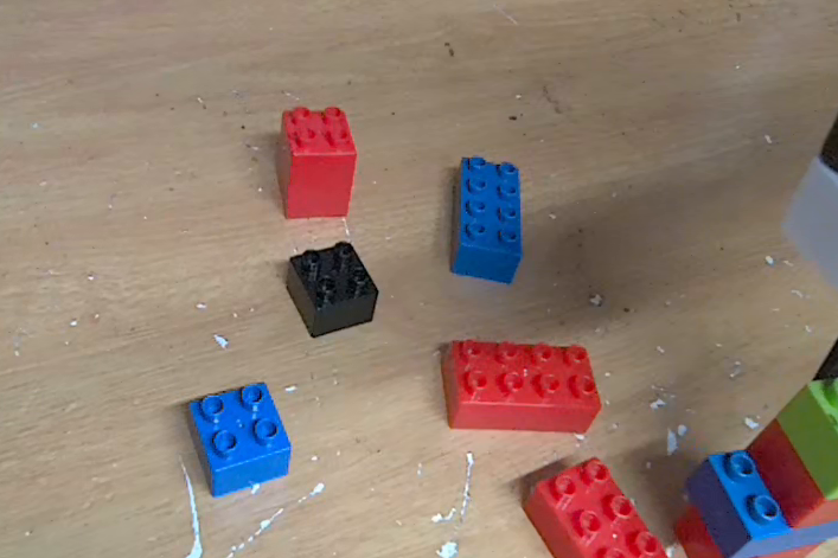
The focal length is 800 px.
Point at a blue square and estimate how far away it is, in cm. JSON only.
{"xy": [724, 491], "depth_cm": 28.5}
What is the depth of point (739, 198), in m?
0.470
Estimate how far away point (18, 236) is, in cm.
36.8
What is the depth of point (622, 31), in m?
0.556
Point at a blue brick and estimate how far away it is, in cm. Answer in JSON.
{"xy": [235, 421], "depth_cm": 30.9}
